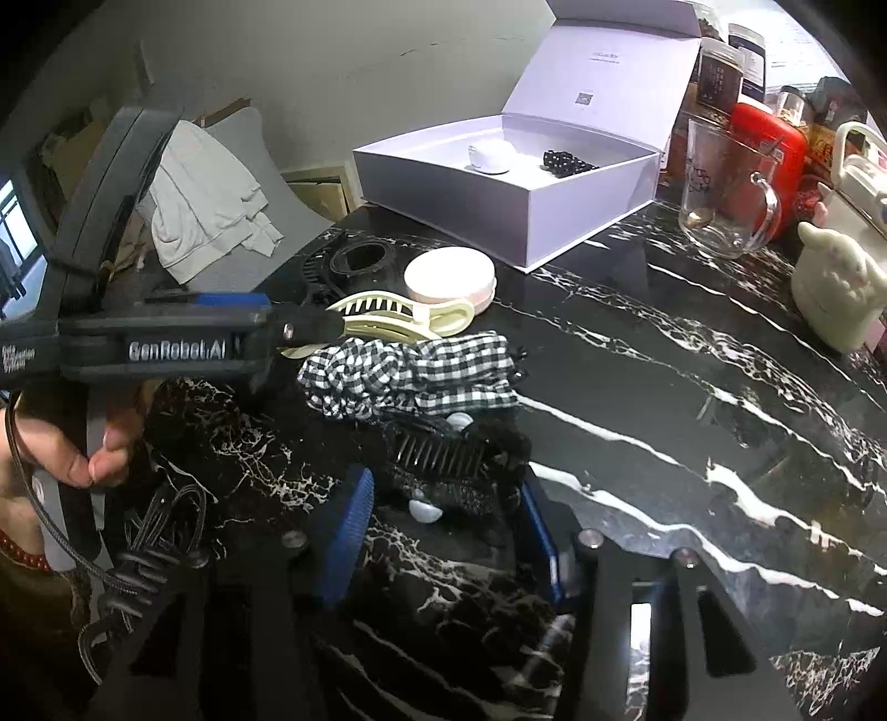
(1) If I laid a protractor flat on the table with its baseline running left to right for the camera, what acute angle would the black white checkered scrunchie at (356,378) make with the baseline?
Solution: 0 deg
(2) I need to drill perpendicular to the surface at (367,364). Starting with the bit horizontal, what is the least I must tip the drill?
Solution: 67 deg
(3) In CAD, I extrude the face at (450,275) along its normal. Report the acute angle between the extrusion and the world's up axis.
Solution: 1 deg
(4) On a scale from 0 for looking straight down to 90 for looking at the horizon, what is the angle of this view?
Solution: 41 deg
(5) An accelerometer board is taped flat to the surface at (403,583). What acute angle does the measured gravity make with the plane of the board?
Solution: 90 deg
